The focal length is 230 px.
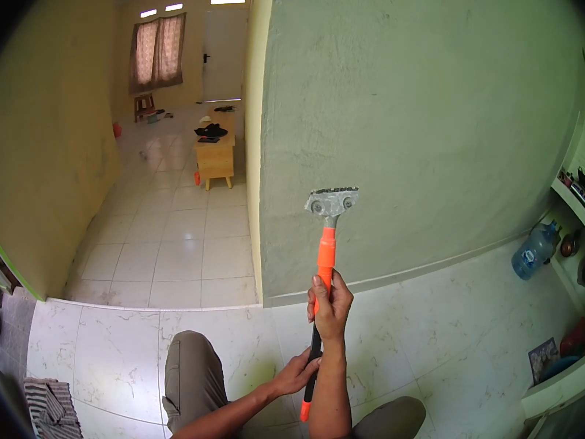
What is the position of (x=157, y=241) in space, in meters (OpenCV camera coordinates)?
(-0.868, 0.137, 1.248)

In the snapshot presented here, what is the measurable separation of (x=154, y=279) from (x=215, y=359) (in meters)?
0.890

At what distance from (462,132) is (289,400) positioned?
102.1 cm

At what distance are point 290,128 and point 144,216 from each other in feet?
4.776

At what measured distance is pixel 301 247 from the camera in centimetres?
64.7

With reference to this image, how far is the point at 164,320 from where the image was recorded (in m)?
0.760

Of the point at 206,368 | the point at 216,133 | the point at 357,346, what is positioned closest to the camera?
the point at 206,368

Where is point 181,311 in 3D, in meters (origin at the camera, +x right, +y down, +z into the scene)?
(-0.471, 0.385, 0.806)

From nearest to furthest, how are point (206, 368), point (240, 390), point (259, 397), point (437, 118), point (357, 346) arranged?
point (259, 397), point (206, 368), point (437, 118), point (240, 390), point (357, 346)

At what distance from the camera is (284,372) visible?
396mm

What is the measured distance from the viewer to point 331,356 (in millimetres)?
356

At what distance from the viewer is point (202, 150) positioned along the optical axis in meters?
1.383

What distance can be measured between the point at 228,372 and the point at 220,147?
1.325m

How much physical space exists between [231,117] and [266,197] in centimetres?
172.3

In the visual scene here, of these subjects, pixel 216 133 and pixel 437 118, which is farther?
pixel 216 133

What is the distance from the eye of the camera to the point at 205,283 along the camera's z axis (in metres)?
1.112

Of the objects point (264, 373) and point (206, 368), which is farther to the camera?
point (264, 373)

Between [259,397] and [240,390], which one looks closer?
[259,397]

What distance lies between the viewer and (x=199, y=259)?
1204 millimetres

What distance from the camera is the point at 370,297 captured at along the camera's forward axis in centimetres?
98.5

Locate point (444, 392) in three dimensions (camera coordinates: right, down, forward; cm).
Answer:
(64.5, 75.2, 58.0)

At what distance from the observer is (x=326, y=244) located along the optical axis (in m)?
0.383

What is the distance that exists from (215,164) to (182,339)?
1261 millimetres
